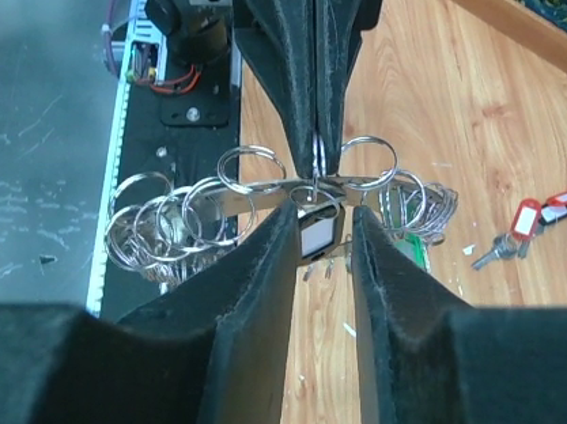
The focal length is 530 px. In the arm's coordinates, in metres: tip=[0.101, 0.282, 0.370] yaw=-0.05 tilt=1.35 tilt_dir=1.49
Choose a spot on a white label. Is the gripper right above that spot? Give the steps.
White label: pixel (320, 234)
Going straight down, the gripper lands at: (316, 247)
Gap right in the picture ≈ 0.001 m
Gap up in the picture ≈ 0.004 m
Picture right, in the arm's axes = (cos(yaw), sin(yaw)) = (cos(-0.05), sin(-0.05)) = (0.999, -0.050)
Picture up, in the arm's axes = (-sin(yaw), cos(yaw)) = (0.050, 0.999)
Move = gap right × picture right + gap up × picture up = 0.001 × (0.999, -0.050) + 0.004 × (0.050, 0.999) = (0.001, 0.004) m
Goal = tip + move = (0.101, 0.282) + (0.001, 0.004) = (0.102, 0.286) m
Distance to move = √(0.001² + 0.004²) = 0.004 m
Lined up (within 0.02 m)? 0.004 < 0.02, so yes
